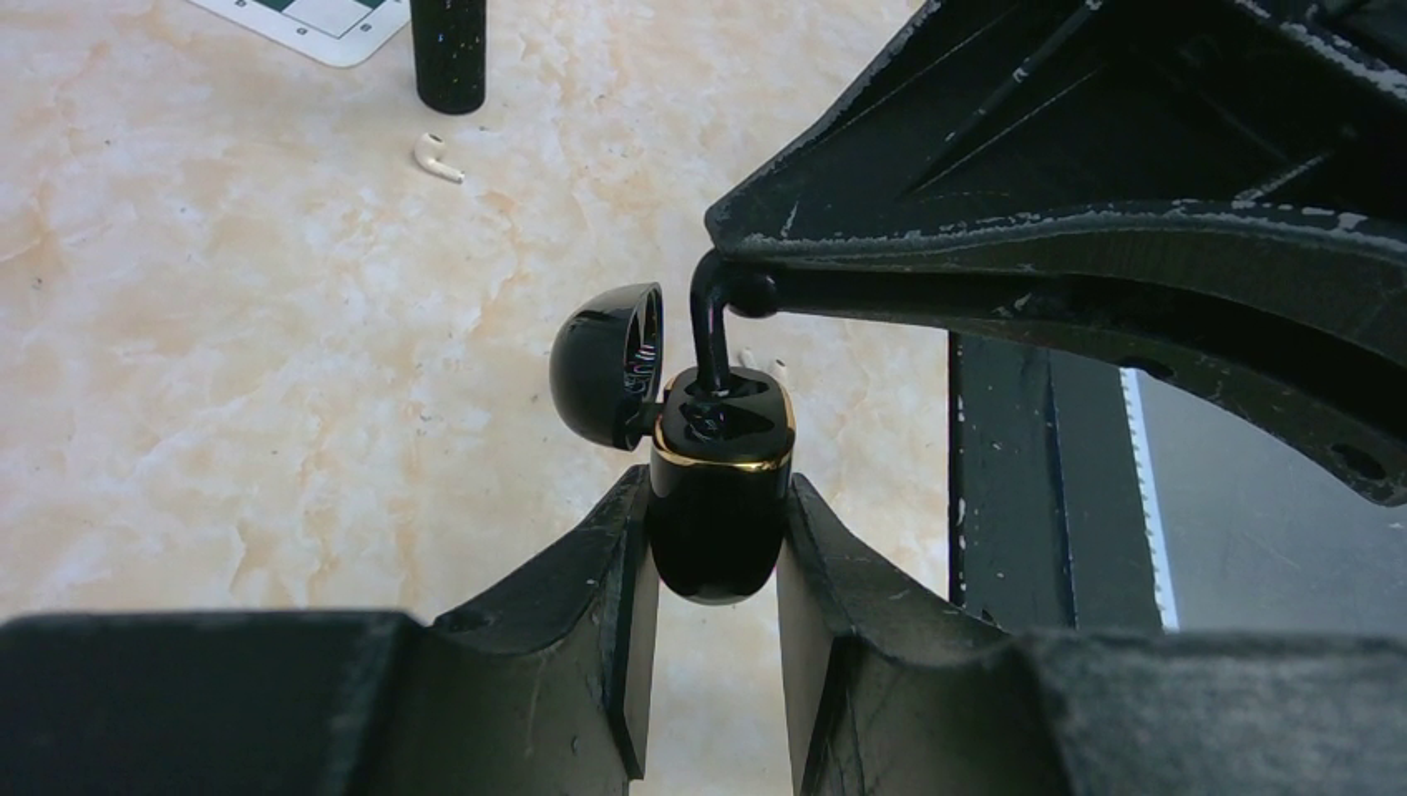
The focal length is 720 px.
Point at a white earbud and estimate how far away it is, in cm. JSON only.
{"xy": [432, 145], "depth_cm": 39.9}
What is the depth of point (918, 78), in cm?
12.8
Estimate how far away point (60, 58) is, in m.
0.366
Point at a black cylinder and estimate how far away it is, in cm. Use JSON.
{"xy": [437, 82], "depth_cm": 40.2}
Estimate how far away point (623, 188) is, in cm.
42.8
